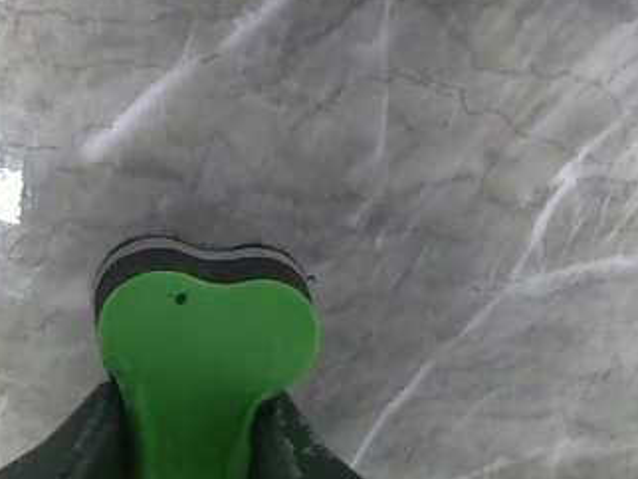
Question: How far back from the lens is the point at (38, 311) (cm)? Just the number.
Answer: 13.7

Question: Which one is deeper in the image, the point at (153, 426) or the point at (48, 454)?
Answer: point at (153, 426)

Question: The point at (351, 74) or the point at (522, 406): which one is farther away from the camera?
Answer: point at (522, 406)

